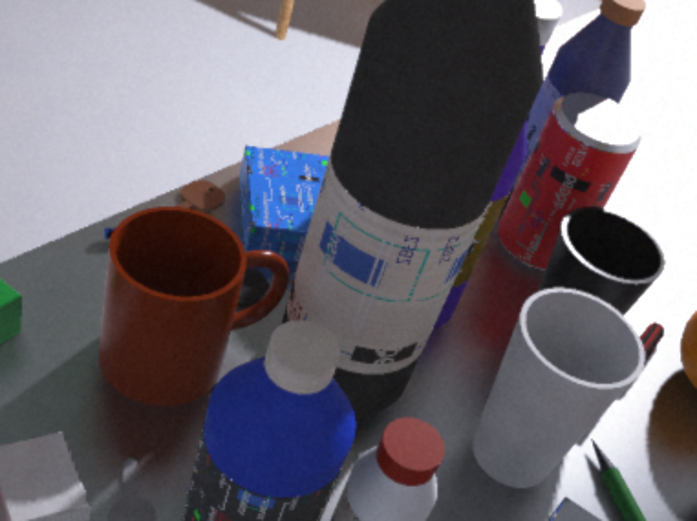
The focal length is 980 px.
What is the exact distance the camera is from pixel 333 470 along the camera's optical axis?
43.6 cm

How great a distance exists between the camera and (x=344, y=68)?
2.45 metres

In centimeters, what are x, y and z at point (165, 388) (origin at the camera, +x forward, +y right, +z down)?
(55.7, -10.3, 7.2)

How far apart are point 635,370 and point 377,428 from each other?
161 millimetres

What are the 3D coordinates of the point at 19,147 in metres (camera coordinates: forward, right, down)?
(1.954, -0.637, -0.218)

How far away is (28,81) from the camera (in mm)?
2108

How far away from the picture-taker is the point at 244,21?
2493mm

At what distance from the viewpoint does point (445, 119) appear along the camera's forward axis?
1.469ft

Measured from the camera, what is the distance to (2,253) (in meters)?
1.75

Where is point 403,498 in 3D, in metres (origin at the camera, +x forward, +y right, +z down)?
(0.454, 0.026, 0.111)

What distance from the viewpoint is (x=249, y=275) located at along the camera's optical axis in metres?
0.66

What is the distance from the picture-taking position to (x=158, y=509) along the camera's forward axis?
51.9 centimetres

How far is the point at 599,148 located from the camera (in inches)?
25.95

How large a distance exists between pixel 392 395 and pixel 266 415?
19.2cm
